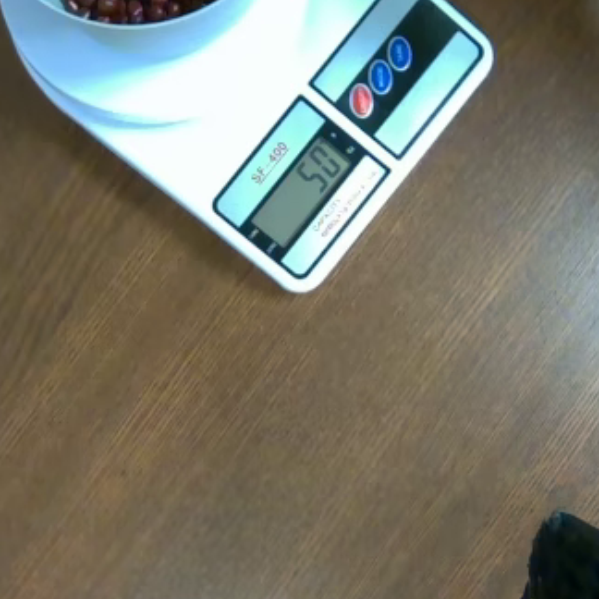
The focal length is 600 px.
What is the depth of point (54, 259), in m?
0.303
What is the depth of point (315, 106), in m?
0.280
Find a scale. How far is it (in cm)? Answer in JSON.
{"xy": [280, 126], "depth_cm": 27.9}
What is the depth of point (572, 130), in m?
0.296
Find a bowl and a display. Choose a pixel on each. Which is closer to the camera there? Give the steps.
Bowl: at (169, 39), depth ≈ 23.8 cm
Display: at (320, 169), depth ≈ 28.1 cm
Depths: 23.8 < 28.1
Answer: bowl
